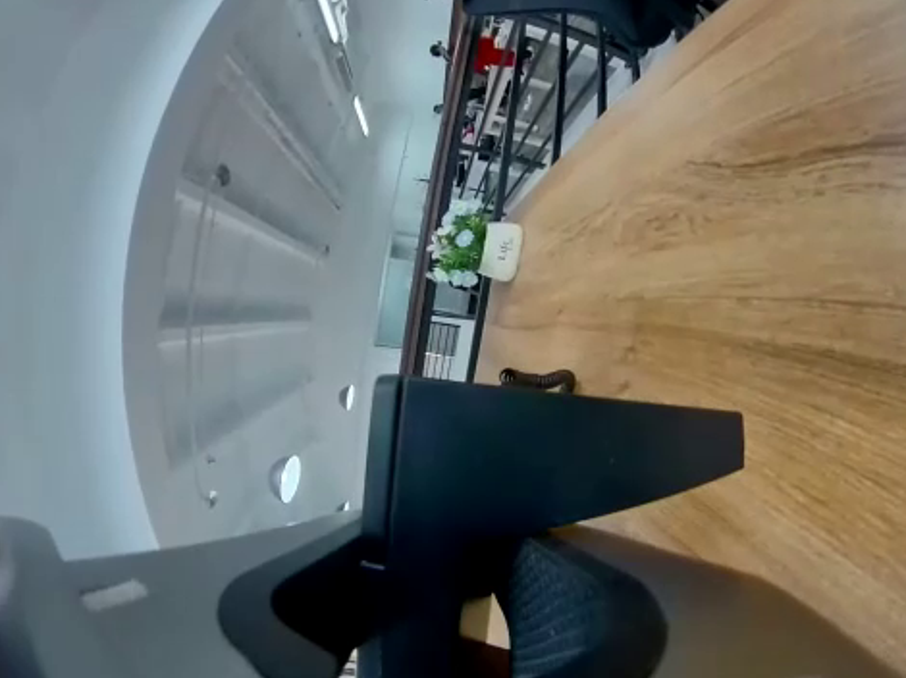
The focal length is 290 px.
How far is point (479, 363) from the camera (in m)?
0.826
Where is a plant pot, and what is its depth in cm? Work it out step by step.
Pixel: (502, 251)
Edges: (496, 280), (507, 223)
Size in pixels = √((507 − 496)² + (280 − 223)²) = 58 px
Real size ≈ 12.1 cm
Distance = focal length × real size / size in pixels = 290 × 12.1 / 58 = 60.5 cm
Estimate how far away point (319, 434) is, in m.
5.323
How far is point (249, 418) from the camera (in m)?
3.547
